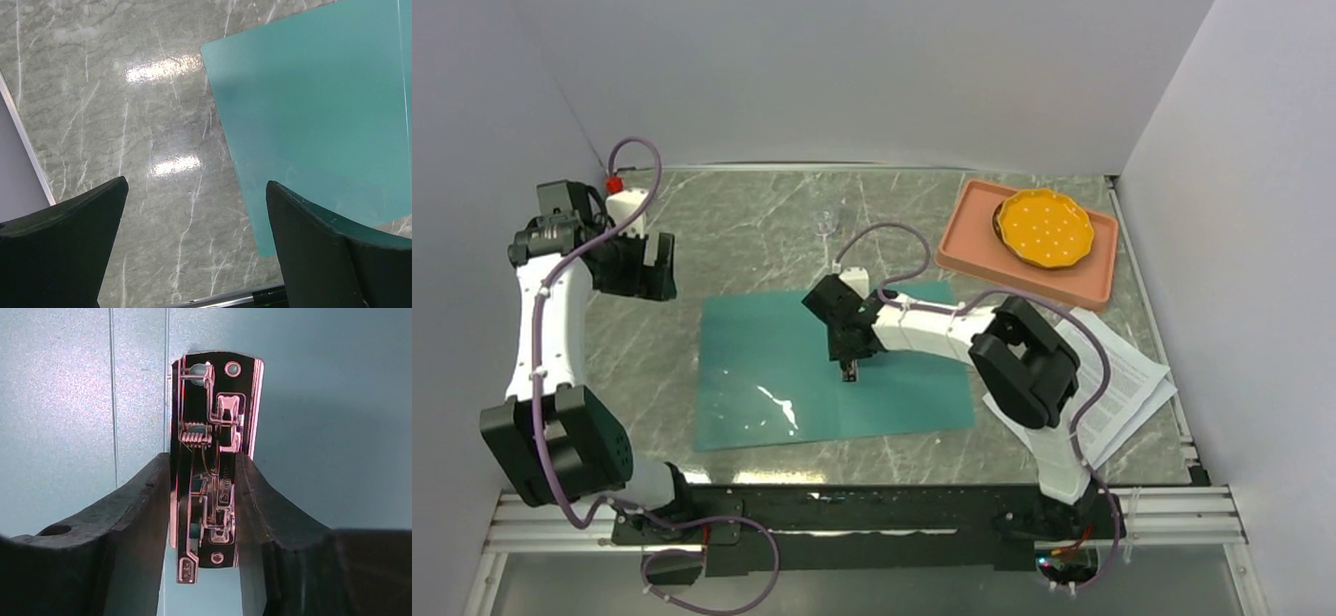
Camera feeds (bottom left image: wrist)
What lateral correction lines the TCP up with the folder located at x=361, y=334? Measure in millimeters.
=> Right 56 millimeters.
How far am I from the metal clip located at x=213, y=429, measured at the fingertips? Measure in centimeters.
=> 1.9 centimeters.
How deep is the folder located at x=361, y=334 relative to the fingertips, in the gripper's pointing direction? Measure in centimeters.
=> 2.4 centimeters.
